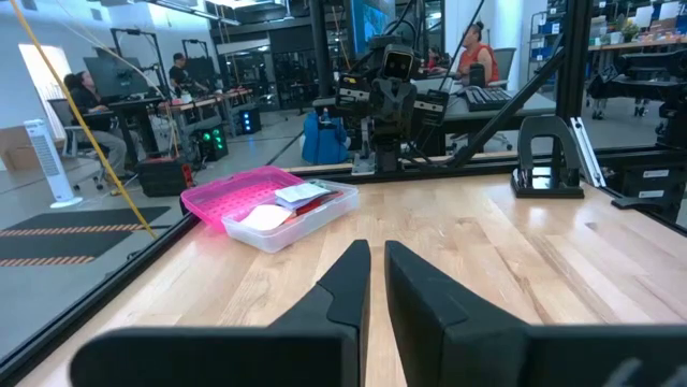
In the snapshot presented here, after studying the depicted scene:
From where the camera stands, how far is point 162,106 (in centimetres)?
403.1

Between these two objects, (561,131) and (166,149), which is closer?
(561,131)

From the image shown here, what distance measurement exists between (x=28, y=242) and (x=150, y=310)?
345.6cm

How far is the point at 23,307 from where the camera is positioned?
1.963 meters

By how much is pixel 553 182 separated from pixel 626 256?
0.233 metres

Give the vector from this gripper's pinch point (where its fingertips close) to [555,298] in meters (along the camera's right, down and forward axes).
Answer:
(0.204, 0.085, 0.243)

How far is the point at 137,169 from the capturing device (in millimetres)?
3603

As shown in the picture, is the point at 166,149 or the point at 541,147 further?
the point at 166,149

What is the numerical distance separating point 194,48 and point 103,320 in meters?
5.201

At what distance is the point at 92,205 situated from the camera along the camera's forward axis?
360.3 cm

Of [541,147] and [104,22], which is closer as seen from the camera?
[541,147]

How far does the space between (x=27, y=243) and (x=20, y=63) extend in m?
2.394

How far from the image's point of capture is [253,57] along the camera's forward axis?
15.925 ft

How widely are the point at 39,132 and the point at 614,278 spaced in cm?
462.7

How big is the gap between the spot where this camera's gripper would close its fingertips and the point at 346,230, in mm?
447

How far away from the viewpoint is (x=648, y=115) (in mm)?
3976

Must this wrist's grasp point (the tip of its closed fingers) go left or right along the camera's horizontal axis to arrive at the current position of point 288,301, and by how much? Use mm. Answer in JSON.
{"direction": "left", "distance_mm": 76}

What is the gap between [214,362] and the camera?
36 mm

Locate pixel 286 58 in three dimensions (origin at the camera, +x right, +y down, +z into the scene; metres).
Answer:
(-0.839, -1.925, 4.834)

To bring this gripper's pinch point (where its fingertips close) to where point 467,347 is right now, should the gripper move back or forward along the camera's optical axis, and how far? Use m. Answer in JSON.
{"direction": "back", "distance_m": 0.059}

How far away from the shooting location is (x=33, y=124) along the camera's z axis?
340.7 cm

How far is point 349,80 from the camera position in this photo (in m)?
0.566

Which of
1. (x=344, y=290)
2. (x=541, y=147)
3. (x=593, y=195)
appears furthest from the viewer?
(x=541, y=147)

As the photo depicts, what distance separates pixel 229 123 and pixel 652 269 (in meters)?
5.218

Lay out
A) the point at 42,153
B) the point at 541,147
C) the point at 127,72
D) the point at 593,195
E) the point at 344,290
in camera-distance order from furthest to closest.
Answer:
the point at 127,72, the point at 42,153, the point at 541,147, the point at 593,195, the point at 344,290

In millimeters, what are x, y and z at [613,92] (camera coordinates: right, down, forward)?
(625, -243, 804)

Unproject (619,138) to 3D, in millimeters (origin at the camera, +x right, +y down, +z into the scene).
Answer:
(2602, -557, 3267)
